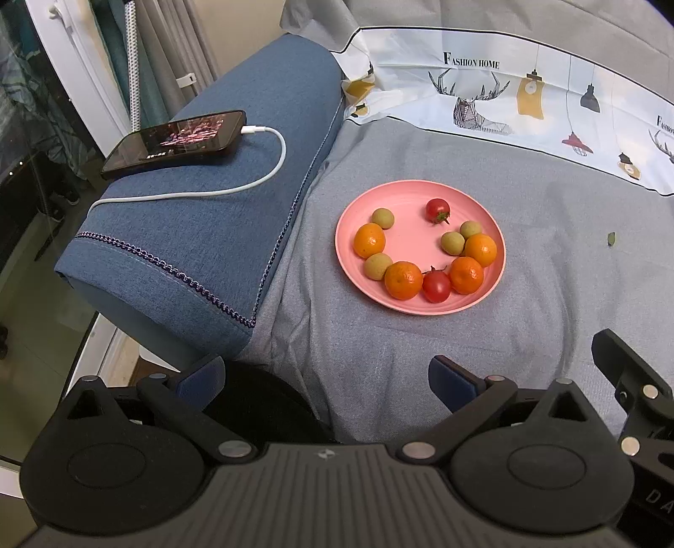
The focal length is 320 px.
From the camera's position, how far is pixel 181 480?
4.6 cm

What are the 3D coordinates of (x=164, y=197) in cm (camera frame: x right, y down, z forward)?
(-13.7, -7.0, 22.7)

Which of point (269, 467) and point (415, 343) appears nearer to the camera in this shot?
point (269, 467)

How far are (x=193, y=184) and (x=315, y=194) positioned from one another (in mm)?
182

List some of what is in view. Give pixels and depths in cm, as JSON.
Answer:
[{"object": "blue armrest", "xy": [202, 235], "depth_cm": 23.1}, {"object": "pink plate", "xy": [421, 307], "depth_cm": 30.6}, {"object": "phone", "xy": [175, 142], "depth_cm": 25.6}]

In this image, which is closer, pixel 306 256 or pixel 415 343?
pixel 415 343

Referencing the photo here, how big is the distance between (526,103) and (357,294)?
567mm

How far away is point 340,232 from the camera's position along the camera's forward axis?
34.8cm

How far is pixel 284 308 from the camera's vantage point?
31.4 centimetres

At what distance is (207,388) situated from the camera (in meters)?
0.114

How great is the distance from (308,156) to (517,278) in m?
0.306

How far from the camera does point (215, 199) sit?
0.802 ft

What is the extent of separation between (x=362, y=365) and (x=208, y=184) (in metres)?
0.214

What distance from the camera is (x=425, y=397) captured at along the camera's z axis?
0.262 m

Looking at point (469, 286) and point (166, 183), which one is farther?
point (469, 286)

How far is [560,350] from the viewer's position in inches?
10.06

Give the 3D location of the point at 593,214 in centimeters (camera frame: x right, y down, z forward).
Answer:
(40.4, -10.3, 34.3)

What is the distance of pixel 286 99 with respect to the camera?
1.152 ft
